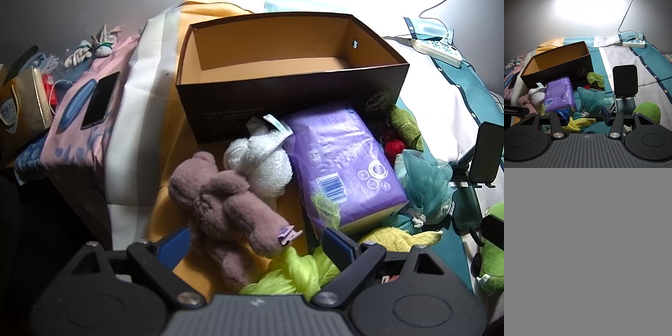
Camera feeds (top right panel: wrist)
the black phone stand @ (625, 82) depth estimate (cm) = 25.1
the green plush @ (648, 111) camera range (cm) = 18.5
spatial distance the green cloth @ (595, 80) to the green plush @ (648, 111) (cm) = 20.1
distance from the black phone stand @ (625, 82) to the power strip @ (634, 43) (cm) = 46.3
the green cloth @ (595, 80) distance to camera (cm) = 33.2
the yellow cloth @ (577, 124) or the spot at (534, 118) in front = spot at (534, 118)
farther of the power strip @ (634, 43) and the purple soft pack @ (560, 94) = power strip
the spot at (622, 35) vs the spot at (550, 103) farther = spot at (622, 35)
